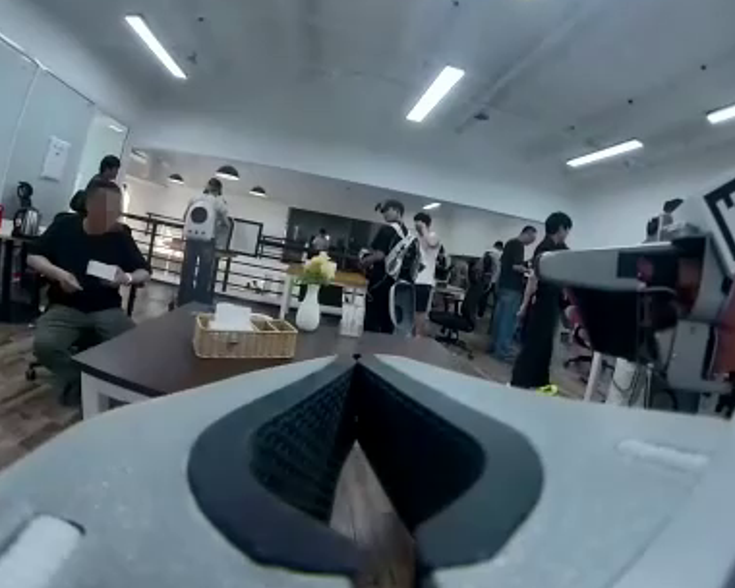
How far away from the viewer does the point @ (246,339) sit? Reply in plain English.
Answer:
I'd say 0.85 m.
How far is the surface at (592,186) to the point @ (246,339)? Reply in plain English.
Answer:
I get 6.28 m.
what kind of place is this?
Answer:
It's a large indoor workspace with strip lights on the ceiling and a wood-look floor.
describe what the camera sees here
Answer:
A pale gripper with dark jaws fills the foreground, with a dark-topped table holding a basket and flowers beyond it, a man seated on the left and several people standing around the room.
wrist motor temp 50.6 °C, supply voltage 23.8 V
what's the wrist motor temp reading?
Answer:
50.6 °C
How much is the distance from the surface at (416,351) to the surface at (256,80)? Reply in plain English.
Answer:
I'd say 4.71 m.
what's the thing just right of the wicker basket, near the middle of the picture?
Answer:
It's a white vase with pale yellow flowers in it.
